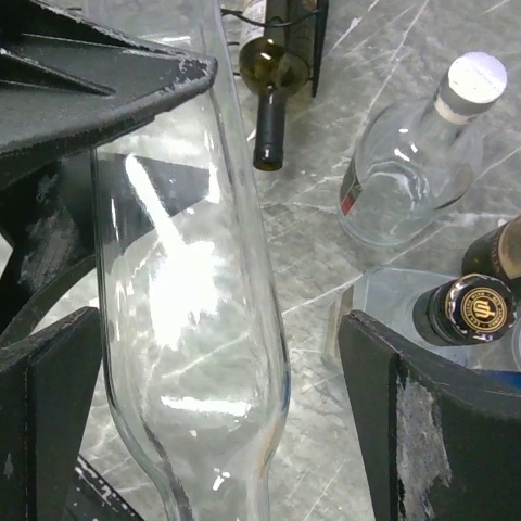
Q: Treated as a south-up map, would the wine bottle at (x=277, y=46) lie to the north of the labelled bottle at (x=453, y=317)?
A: no
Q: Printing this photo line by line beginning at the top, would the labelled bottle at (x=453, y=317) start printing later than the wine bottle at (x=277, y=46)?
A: yes
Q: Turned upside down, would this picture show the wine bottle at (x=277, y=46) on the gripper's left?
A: yes
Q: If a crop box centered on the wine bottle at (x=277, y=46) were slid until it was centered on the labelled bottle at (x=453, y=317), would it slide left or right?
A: right
